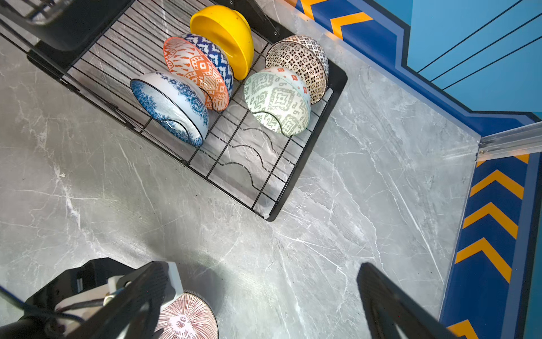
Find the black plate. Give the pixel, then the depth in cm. No black plate visible
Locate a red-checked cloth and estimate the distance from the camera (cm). Not in view
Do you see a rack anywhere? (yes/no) Yes
